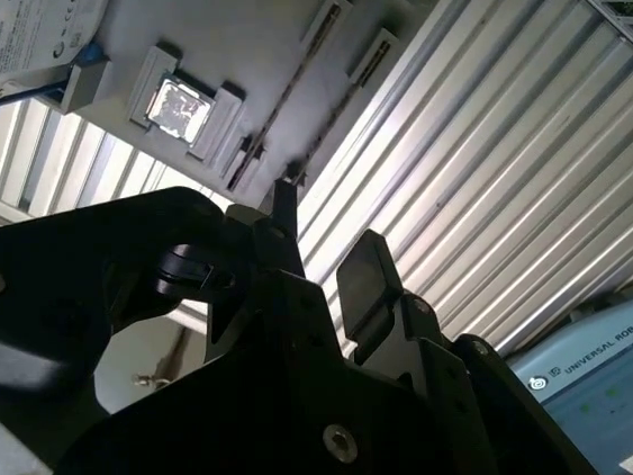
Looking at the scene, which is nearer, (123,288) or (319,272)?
(123,288)

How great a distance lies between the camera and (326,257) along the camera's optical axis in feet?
1.202

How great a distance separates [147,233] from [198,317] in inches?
12.74

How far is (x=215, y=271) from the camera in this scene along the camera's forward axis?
10.1cm

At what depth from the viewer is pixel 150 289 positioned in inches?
3.69

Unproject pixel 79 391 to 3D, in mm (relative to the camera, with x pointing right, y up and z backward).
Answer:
(-37, -24, -67)

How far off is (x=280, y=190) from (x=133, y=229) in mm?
57

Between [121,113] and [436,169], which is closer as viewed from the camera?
[121,113]

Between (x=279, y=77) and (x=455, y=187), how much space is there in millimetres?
153

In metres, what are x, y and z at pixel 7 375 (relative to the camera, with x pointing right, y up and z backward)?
(-0.044, -0.020, -0.061)

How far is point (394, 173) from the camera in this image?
331 mm

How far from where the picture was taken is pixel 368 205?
1.126ft

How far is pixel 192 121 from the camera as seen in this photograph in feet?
0.964

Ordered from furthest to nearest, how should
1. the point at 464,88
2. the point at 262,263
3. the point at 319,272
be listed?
the point at 319,272 → the point at 464,88 → the point at 262,263

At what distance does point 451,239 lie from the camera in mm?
357

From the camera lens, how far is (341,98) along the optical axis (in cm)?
29.6

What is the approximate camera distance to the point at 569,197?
34.1 centimetres

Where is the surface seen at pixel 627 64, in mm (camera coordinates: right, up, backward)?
(205, 113, -294)

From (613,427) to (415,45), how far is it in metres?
0.394

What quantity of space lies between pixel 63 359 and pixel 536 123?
1.081ft

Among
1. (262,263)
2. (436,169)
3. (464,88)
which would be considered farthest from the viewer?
(436,169)

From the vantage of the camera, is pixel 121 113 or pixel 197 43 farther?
pixel 121 113

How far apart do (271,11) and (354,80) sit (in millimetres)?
66
